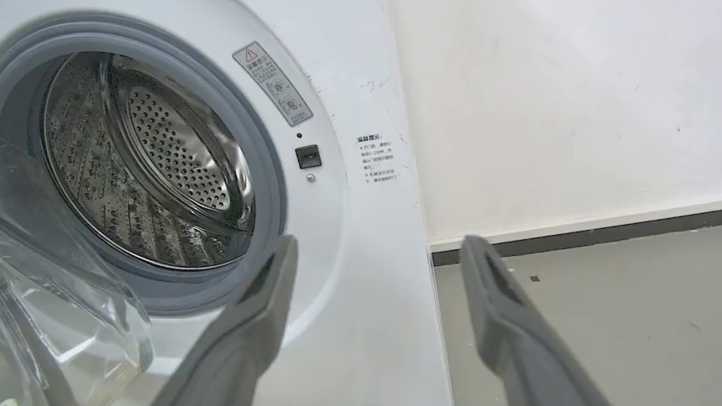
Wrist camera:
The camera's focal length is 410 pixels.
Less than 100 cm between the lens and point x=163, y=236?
Yes
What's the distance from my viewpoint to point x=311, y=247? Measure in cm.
44.6 cm
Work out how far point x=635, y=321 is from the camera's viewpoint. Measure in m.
0.732 m
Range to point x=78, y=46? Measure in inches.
14.9 in
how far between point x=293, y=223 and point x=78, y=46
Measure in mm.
254 mm
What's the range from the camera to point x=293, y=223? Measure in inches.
17.3 in
